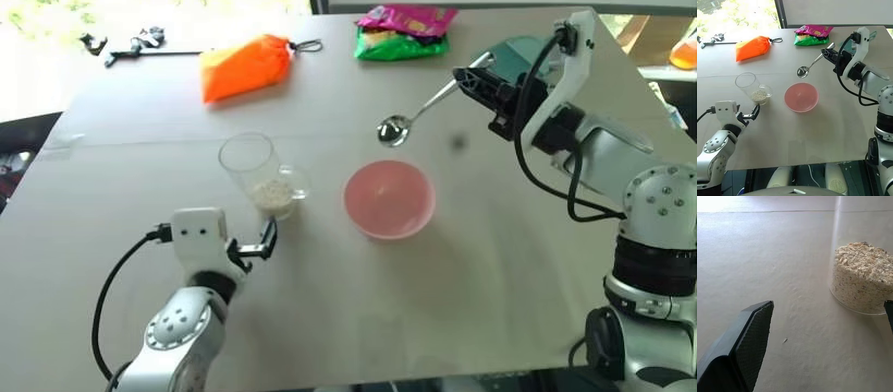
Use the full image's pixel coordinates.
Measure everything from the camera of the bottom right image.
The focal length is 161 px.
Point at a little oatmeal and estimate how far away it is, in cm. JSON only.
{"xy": [868, 275], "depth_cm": 10.6}
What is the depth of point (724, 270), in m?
0.15
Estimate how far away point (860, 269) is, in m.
0.11
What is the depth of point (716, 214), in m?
0.21
